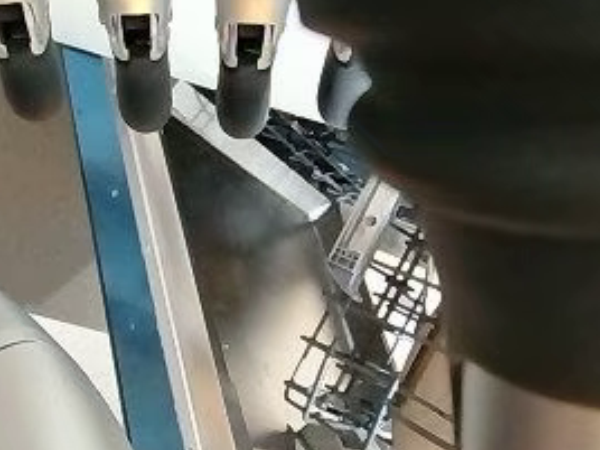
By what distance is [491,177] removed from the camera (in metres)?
0.066

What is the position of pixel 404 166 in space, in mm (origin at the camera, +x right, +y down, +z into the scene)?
(10, -6, 72)

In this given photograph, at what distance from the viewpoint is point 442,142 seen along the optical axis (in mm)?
68

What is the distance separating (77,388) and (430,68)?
0.653 ft

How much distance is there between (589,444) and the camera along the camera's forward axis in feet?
0.255

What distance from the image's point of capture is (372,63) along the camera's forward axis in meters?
0.071

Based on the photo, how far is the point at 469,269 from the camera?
0.076m

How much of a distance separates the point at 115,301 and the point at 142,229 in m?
0.059

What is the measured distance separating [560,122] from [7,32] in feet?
0.403

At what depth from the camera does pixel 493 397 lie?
0.269ft

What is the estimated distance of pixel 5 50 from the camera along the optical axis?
0.150 meters

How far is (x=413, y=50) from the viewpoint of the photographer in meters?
0.066

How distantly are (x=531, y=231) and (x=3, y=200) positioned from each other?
0.863 m

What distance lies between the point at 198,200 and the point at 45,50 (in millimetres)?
435

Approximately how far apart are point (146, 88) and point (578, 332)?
14.0 cm

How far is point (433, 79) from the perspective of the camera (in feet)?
0.220

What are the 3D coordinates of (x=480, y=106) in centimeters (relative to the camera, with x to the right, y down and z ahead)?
(1.5, -1.0, 6.5)

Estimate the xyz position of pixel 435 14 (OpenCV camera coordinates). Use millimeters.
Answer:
(11, -17, 62)
